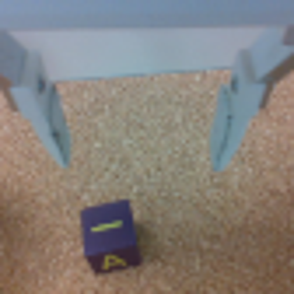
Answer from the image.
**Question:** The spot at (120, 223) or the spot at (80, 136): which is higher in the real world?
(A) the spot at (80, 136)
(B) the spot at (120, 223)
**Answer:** B

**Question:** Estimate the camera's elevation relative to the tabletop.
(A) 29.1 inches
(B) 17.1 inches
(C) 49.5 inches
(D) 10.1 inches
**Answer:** D

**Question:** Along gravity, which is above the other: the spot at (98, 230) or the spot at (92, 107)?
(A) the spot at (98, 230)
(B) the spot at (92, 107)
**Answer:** A

